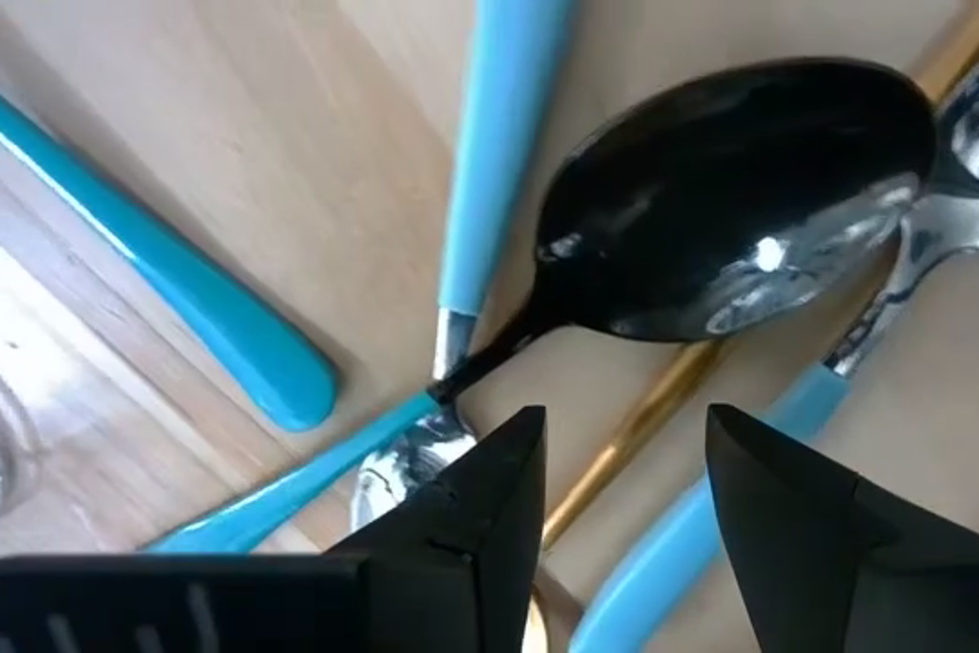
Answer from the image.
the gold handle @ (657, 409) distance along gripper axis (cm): 1.3
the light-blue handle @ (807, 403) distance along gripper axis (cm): 0.7
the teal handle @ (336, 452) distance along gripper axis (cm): 1.5
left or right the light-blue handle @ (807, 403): right
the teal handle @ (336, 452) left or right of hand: left
